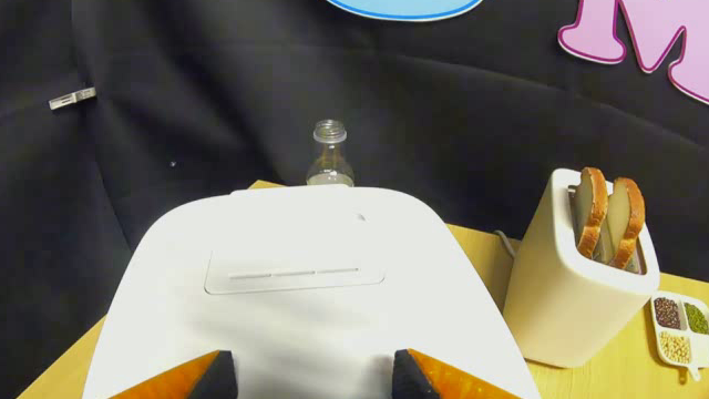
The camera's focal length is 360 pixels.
Estimate how far from the lens the surface at <353, 22> is. Answer in a sentence. -> In camera coordinates, the surface at <353, 22> has a depth of 18.3 in.
Can you estimate how far the surface at <9, 167> is from the surface at <469, 146>? Answer in a sentence. -> The real-world distance between the surface at <469, 146> and the surface at <9, 167> is approximately 33.3 in.
Camera-to-surface at <585, 201> range? Answer in a sentence. -> The distance from the camera to the surface at <585, 201> is 12.2 in.
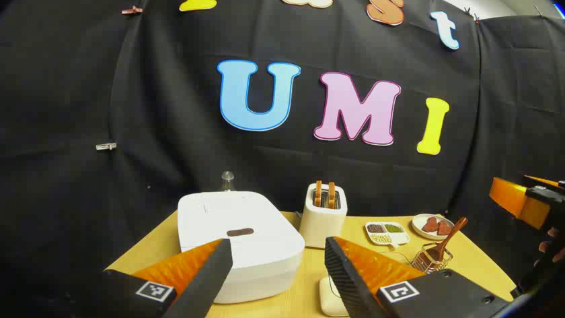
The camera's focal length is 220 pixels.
Estimate how far from the lens the surface at <288, 195> is. Answer in a sentence. -> In camera coordinates, the surface at <288, 195> has a depth of 33.5 in.
Can you estimate how far the surface at <352, 1> is from the surface at <175, 223>? Answer in a sentence. -> The real-world distance between the surface at <175, 223> and the surface at <352, 1> is approximately 47.6 in.
Camera-to-surface at <175, 223> range? Answer in a sentence. -> The distance from the camera to the surface at <175, 223> is 24.4 in.
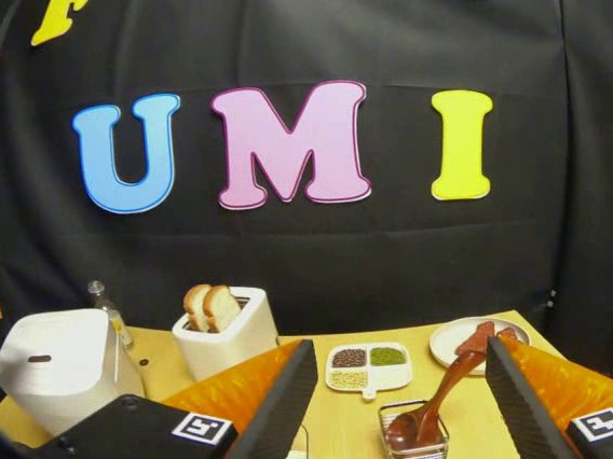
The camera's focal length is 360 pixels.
Estimate how far from the lens the chopstick holder located at <414, 451> is. Answer in a sentence. -> In camera coordinates, the chopstick holder located at <414, 451> has a depth of 12.7 in.
Can you estimate how far the white toaster located at <229, 344> is from the chopstick holder located at <414, 451>? Answer in a sentence. -> The real-world distance between the chopstick holder located at <414, 451> and the white toaster located at <229, 344> is approximately 12.9 in.
Camera-to-wooden spoon located at <441, 398> range? Answer in a sentence. -> The distance from the camera to the wooden spoon located at <441, 398> is 14.1 in.
